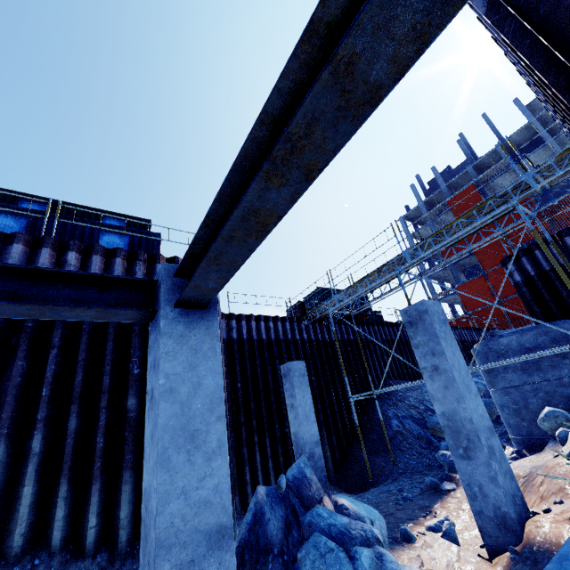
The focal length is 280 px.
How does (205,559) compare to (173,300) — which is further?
(173,300)

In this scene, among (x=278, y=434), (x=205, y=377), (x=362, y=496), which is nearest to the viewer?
(x=205, y=377)

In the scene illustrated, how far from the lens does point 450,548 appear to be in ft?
15.4

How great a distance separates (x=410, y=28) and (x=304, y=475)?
7208 mm

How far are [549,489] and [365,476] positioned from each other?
8.33m

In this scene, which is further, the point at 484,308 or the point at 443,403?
the point at 484,308

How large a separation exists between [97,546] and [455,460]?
21.5ft

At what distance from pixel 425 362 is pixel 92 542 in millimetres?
6919

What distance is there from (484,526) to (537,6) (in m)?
6.75

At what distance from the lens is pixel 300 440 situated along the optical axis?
8539 millimetres

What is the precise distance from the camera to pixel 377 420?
1448cm

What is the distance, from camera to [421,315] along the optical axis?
5809mm

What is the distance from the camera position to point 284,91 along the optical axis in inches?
60.8

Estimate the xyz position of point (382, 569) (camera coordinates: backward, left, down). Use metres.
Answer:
(-3.78, -1.29, 3.78)

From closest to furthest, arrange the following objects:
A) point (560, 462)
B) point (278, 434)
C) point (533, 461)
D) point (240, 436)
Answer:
point (560, 462) → point (533, 461) → point (240, 436) → point (278, 434)

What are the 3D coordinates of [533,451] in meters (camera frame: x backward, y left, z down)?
(-8.75, -7.62, 5.10)

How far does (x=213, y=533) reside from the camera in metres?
2.28

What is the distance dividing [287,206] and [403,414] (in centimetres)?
1579

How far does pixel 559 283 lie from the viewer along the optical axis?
11.1 metres

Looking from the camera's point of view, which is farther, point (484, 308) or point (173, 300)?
point (484, 308)

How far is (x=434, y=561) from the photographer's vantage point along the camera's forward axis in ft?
15.1

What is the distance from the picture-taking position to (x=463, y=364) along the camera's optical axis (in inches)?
217

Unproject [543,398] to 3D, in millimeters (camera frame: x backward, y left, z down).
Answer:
(-8562, -7773, 3412)
